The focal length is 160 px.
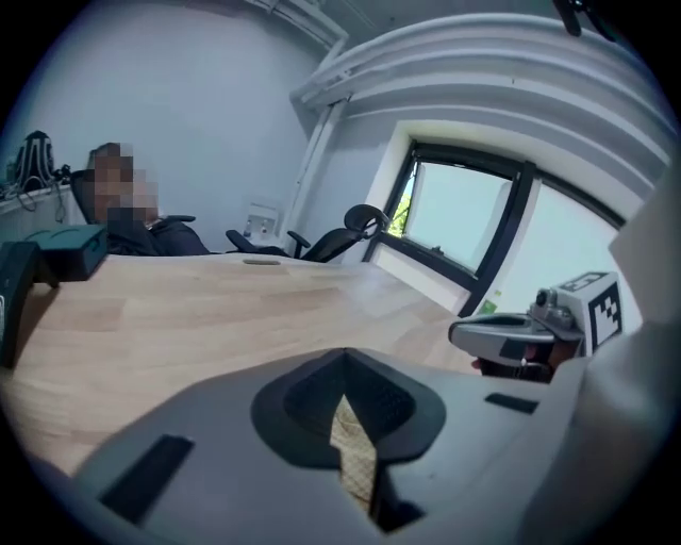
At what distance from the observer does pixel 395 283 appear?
755 millimetres

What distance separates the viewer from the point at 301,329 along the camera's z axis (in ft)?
0.926

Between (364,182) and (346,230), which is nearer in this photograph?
(346,230)

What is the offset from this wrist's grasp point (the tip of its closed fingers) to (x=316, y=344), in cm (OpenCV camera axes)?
(-5.0, 7.4, 15.2)

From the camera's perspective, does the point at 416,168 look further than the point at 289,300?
Yes

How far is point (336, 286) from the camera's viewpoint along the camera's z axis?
1.650ft

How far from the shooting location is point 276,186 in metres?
1.563

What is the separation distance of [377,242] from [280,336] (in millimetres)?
1263

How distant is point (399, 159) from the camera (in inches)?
43.03

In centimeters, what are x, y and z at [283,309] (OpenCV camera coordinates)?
(-11.8, 7.9, 31.4)

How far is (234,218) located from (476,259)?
2.259m

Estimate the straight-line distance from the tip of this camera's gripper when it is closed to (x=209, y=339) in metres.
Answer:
0.217

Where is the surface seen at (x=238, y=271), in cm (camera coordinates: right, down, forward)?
(-26.0, 0.3, 37.0)

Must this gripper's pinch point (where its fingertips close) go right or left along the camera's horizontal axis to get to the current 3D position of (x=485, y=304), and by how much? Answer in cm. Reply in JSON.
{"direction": "right", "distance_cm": 57.3}

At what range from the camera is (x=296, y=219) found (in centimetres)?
152.8

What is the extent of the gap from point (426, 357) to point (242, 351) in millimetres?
372

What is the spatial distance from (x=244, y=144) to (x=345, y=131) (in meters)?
0.990

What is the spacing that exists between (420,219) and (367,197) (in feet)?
1.970

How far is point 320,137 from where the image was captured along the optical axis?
4.023ft

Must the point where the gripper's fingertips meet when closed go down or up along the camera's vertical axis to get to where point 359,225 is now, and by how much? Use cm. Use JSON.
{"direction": "up", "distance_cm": 27.4}

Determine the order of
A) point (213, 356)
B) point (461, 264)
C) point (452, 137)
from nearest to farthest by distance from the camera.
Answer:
point (213, 356) < point (452, 137) < point (461, 264)

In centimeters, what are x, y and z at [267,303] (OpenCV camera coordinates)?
(-15.1, 6.8, 31.0)

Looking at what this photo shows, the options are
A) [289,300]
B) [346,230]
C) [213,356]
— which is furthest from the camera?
[346,230]

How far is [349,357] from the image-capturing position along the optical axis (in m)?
0.103

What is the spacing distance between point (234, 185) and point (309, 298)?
1605 millimetres

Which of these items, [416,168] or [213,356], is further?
[416,168]

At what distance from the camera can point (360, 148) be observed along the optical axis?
1.163 metres
